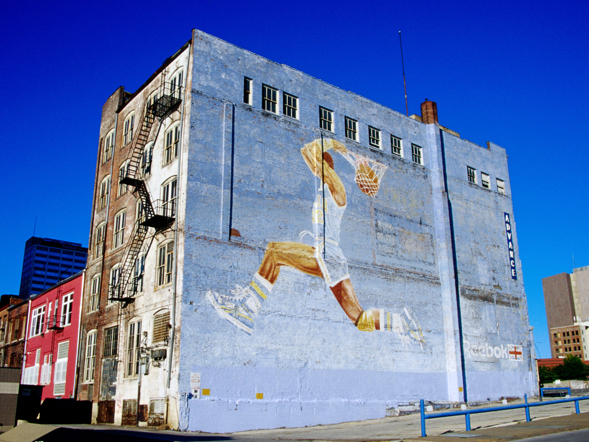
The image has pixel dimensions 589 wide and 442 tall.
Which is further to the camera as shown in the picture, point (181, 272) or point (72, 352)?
point (72, 352)

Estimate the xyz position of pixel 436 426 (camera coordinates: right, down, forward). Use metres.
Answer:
(5.74, 8.30, 22.13)

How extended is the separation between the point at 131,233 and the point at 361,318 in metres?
14.1

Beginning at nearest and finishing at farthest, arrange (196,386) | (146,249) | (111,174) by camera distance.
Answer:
1. (196,386)
2. (146,249)
3. (111,174)

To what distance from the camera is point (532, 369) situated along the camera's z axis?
40.7 metres

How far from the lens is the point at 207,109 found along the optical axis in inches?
1126

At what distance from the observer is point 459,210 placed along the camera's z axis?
39792 millimetres

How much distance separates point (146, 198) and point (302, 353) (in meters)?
11.9

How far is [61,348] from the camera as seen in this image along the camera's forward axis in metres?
36.0

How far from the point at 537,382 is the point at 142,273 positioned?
30.2 metres

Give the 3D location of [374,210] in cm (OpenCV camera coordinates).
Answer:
(508, -65, 3472)

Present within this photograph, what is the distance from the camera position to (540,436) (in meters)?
15.2

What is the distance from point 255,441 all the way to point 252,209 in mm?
13283

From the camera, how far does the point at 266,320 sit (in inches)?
1081

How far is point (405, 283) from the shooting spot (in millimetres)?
34706

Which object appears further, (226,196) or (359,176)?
(359,176)

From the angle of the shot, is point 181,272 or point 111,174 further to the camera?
point 111,174

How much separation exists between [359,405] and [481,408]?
8346mm

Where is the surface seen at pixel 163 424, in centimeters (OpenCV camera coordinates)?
(-579, 897, 2409)

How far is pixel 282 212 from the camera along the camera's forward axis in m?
30.0

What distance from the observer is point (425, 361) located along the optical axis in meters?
34.1

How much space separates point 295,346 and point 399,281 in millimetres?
9478

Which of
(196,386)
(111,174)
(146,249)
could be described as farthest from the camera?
(111,174)
